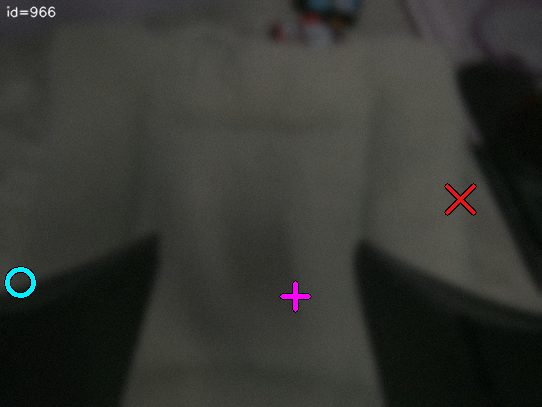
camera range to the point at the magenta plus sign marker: 21 cm
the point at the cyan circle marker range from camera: 21 cm
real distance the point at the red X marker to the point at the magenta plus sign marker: 13 cm
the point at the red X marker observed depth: 23 cm
